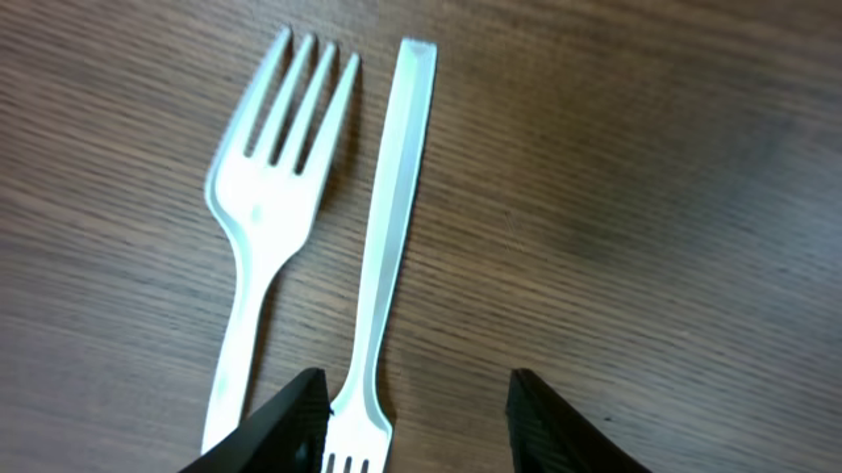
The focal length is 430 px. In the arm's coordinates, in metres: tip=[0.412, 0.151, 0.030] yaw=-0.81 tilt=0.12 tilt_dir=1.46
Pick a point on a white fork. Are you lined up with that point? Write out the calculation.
White fork: pixel (261, 197)
Spot straight below the gripper: (428, 300)
Gap right in the picture ~ -0.041 m
Gap up in the picture ~ 0.036 m
Picture right, in the arm's axes = (cos(yaw), sin(yaw)) = (cos(-0.81), sin(-0.81)) = (0.689, -0.724)
Picture up, in the arm's axes = (-sin(yaw), cos(yaw)) = (0.724, 0.689)
Move = gap right * picture right + gap up * picture up = -0.041 * (0.689, -0.724) + 0.036 * (0.724, 0.689) = (-0.002, 0.054) m
Target = tip + move = (0.412, 0.151) + (-0.002, 0.054) = (0.410, 0.205) m
Length of the move = sqrt((-0.002)**2 + 0.054**2) = 0.054 m
Lined up (within 0.02 m)? 0.054 >= 0.02, so no
